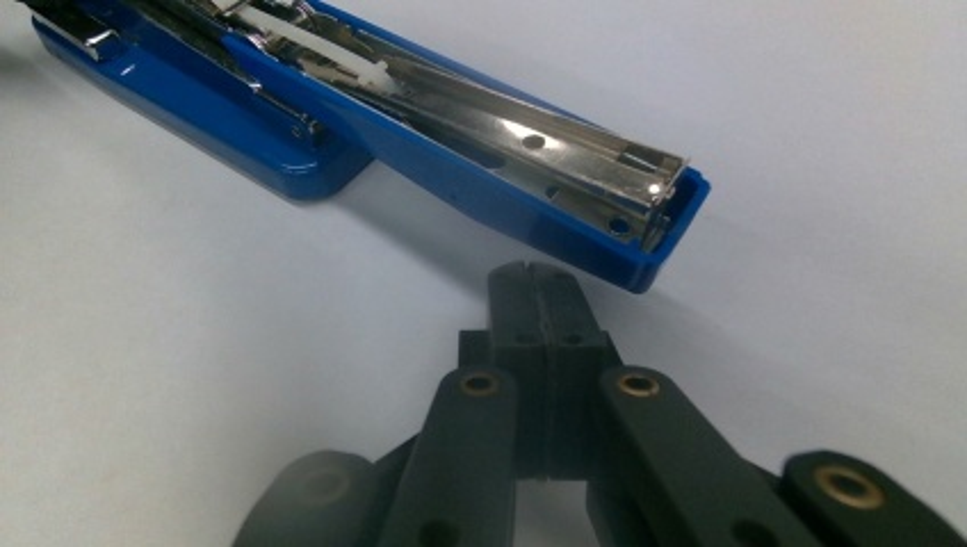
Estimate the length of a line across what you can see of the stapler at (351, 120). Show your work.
Real size ≈ 4.6 cm
Endpoints: (316, 201), (390, 32)
Size in pixels = √((390 - 316)² + (201 - 32)²) = 184 px
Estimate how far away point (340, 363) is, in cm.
11.0
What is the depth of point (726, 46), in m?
0.17
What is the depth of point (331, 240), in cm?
12.7
